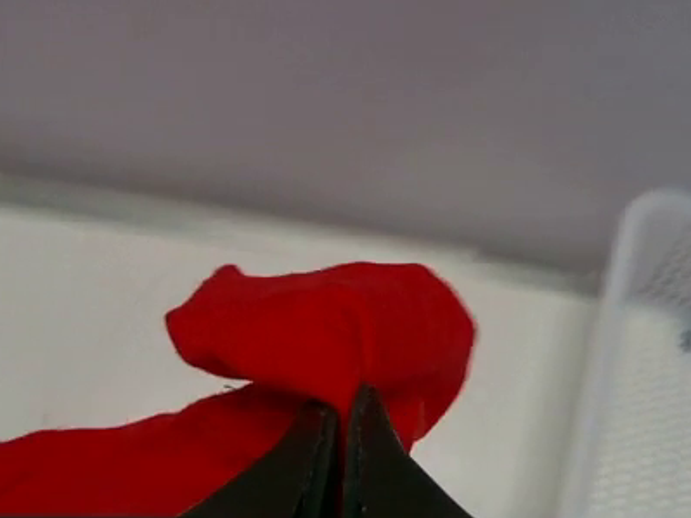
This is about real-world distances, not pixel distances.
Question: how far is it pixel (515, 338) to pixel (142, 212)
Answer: around 13.1 inches

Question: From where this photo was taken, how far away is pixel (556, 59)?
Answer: around 16.0 inches

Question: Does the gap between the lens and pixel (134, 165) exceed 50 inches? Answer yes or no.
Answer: no

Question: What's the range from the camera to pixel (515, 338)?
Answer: around 21.4 inches

